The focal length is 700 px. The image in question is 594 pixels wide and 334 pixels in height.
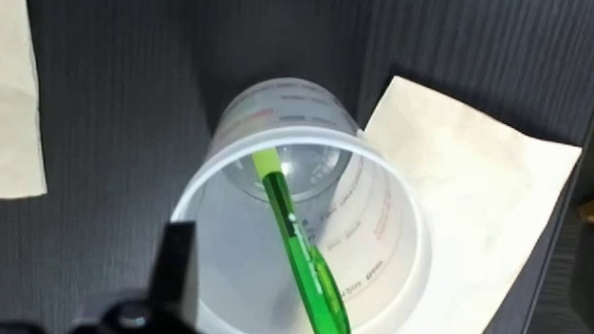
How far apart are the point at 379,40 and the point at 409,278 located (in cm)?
11.5

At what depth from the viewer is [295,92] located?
0.966 ft

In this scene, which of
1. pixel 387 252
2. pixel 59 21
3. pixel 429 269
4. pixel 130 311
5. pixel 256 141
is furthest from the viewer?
pixel 59 21

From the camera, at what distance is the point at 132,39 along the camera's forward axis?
12.23 inches

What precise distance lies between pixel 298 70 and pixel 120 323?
0.224 meters

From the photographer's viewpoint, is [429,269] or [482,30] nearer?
[429,269]

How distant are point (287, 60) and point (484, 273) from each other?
15.8 cm

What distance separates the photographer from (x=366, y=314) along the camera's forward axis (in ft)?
0.897

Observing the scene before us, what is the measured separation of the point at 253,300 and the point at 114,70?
4.85 inches

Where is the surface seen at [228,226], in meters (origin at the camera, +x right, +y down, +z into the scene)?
(-0.033, 0.028, 0.327)

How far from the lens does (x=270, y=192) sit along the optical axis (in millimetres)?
288

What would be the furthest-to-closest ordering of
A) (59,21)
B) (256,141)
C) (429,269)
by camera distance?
(59,21)
(429,269)
(256,141)

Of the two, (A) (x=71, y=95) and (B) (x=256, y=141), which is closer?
(B) (x=256, y=141)

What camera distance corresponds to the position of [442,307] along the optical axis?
0.381 metres

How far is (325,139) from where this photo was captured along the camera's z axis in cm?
22.1

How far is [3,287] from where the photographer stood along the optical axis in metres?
0.357

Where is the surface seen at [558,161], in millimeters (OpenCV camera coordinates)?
(128, -2, 351)

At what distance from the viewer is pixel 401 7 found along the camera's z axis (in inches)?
12.39

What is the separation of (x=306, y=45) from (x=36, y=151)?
0.138 m

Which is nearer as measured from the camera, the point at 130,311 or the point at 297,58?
the point at 130,311

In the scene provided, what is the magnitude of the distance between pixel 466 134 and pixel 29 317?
24.5cm

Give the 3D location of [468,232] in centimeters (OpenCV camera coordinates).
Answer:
(8.7, 3.4, 36.4)

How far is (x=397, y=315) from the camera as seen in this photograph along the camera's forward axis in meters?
0.263
